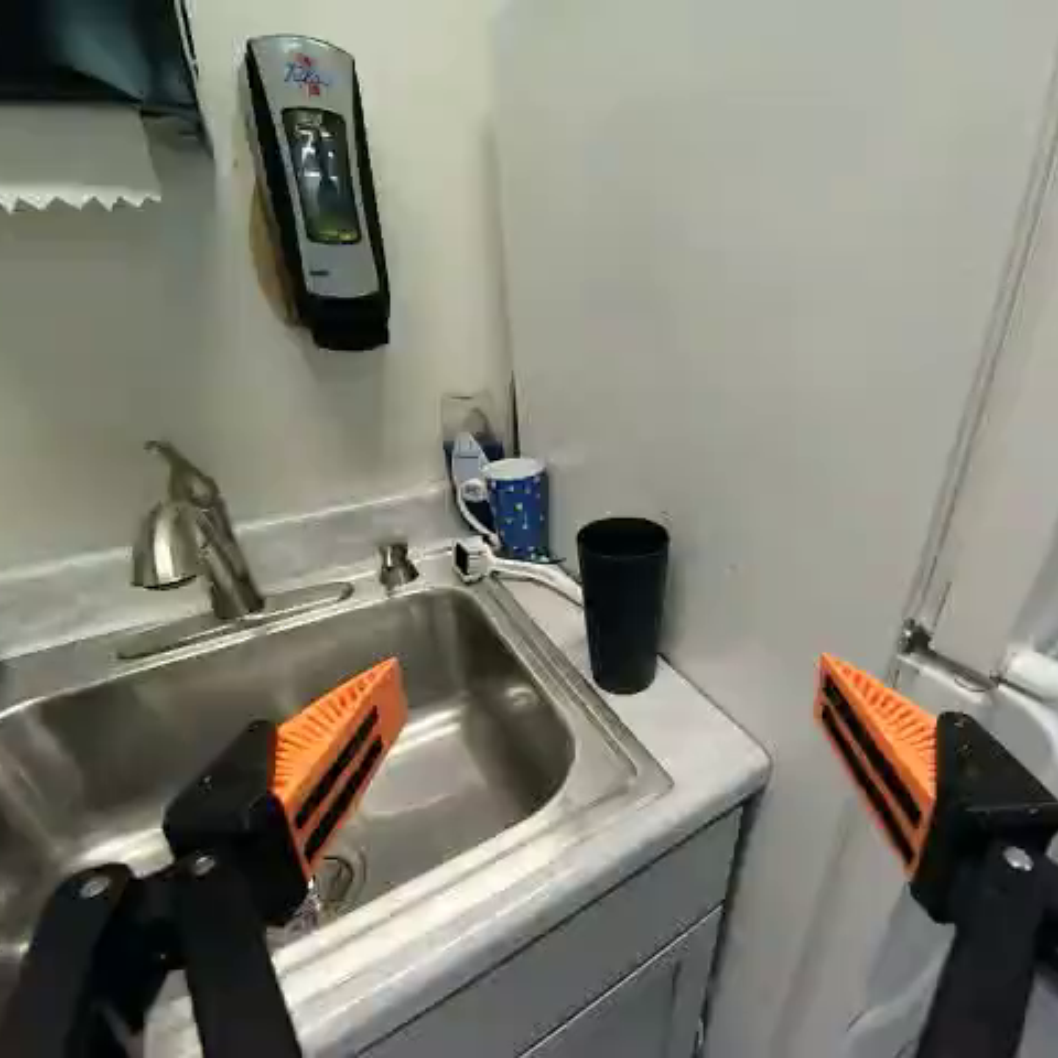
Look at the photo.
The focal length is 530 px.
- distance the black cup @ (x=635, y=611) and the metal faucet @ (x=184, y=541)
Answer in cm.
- approx 39.3 centimetres
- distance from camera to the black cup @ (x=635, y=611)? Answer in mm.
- Roughly 487 millimetres from the viewpoint.
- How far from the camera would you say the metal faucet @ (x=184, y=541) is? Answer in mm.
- Close to 441 millimetres.
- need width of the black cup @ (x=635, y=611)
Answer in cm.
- About 7.3 centimetres.
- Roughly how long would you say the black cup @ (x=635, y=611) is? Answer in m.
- 0.176 metres, roughly.
